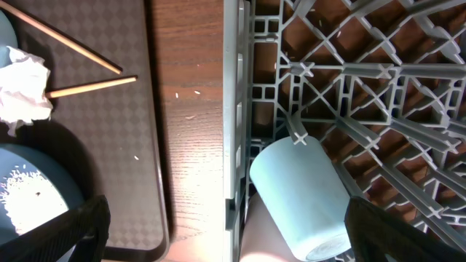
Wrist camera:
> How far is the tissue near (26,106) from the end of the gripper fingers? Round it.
0.33 metres
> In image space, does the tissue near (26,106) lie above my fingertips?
yes
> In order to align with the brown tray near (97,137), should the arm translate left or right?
left
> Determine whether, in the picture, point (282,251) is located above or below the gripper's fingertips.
below
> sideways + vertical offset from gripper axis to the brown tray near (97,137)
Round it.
0.18 metres to the left, then 0.07 metres down
